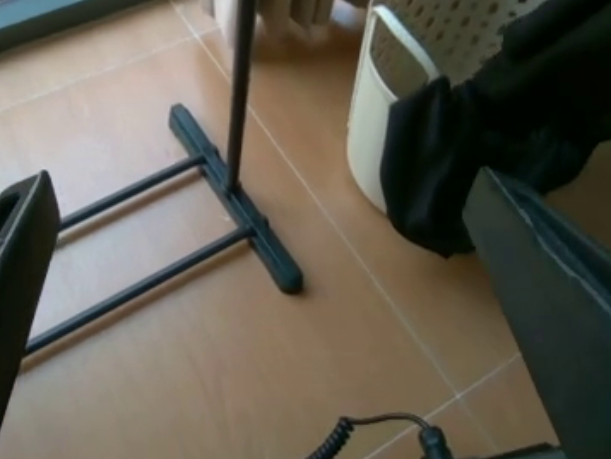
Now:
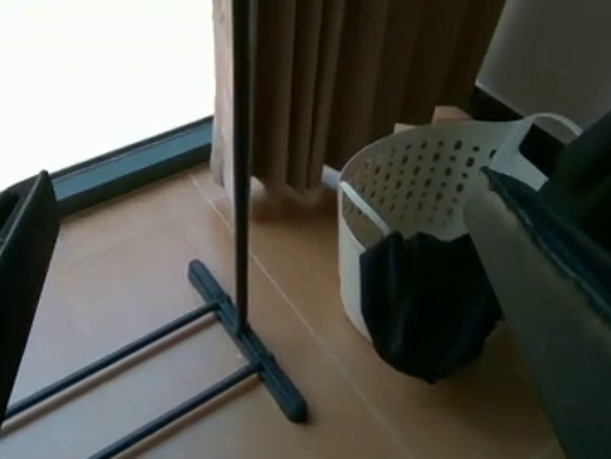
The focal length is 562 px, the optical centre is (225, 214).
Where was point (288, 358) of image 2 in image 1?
[283, 223]
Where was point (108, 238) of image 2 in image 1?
[74, 76]
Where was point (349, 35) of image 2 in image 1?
out of view
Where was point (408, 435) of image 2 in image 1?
[413, 312]
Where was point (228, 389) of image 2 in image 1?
[214, 255]
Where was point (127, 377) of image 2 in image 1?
[95, 238]
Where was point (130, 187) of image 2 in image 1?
[101, 14]
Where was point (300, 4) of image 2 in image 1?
out of view
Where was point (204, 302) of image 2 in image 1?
[187, 154]
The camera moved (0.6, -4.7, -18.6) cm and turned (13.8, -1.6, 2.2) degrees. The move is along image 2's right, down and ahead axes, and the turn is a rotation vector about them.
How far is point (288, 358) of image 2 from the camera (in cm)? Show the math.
Match in image 1: (283, 223)
Lens distortion: small
With the camera's turn undone = (283, 223) rotated by (-13.8, 1.6, -2.2) degrees = (304, 359)
Parallax in x = 304 - 288 = 16 px
Pixels from centre = 304 - 225 = 79 px
Depth = (focal length * move right - pixels from centre * move ahead) / parallax = (562 * 0.6 - 79 * (-18.6)) / 16 = (337.2 - (-1469.4)) / 16 = 1806.6 / 16 = 112.9 cm
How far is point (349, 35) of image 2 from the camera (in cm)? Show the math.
Match in image 1: out of view, so can't triangulate
Depth by eye ≈ 117.2 cm
